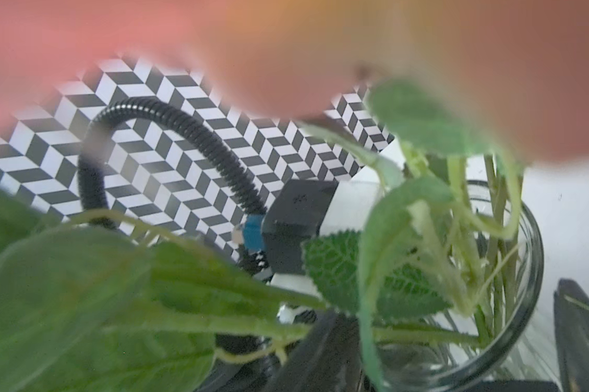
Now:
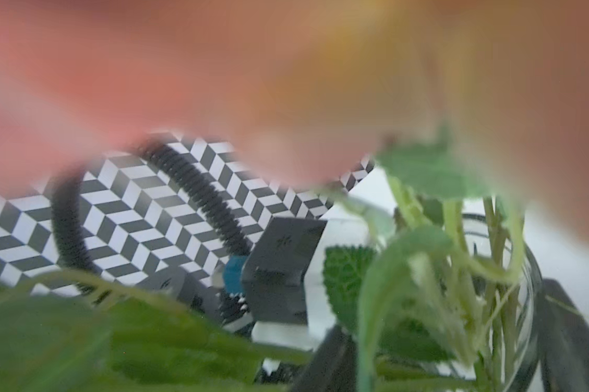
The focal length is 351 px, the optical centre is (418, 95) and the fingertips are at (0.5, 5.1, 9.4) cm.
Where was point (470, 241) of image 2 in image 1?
[474, 205]
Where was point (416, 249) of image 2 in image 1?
[417, 198]
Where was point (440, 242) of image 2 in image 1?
[442, 195]
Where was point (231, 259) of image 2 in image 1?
[249, 218]
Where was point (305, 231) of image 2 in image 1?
[319, 191]
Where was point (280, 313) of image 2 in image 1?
[296, 264]
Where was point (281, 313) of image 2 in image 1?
[297, 264]
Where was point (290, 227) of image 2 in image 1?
[304, 187]
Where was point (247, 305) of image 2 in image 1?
[264, 260]
